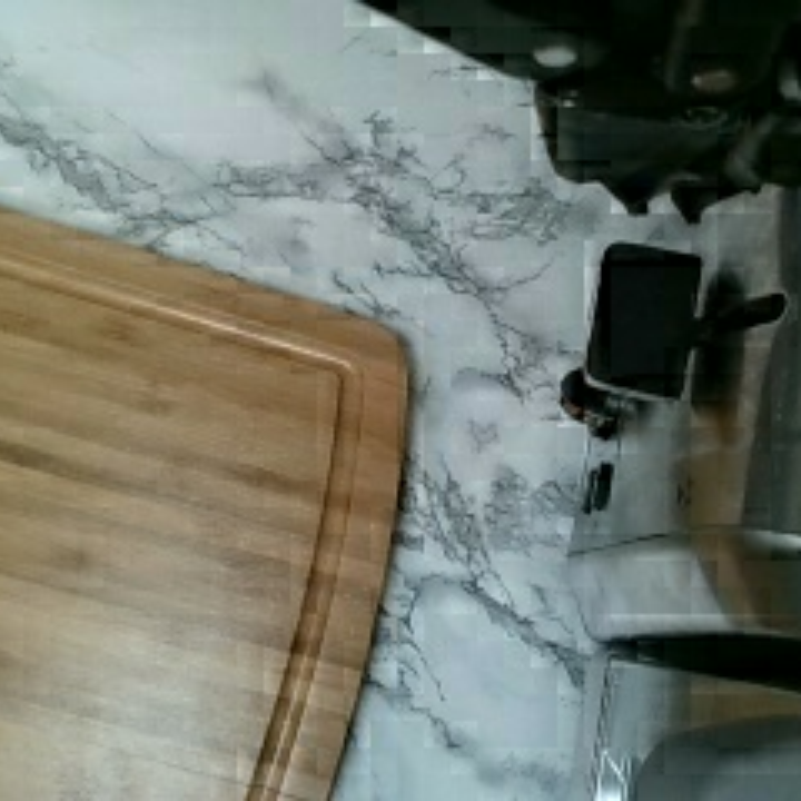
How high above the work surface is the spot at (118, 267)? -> 18 millimetres
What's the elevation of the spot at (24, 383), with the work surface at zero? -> 19 millimetres
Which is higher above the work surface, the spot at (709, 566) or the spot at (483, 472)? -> the spot at (709, 566)
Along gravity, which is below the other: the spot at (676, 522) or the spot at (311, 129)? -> the spot at (311, 129)
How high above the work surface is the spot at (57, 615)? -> 19 millimetres
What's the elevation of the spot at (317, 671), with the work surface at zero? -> 18 millimetres
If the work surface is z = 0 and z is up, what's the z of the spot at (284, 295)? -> 18 millimetres
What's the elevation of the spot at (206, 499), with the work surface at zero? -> 18 millimetres
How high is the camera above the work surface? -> 395 millimetres
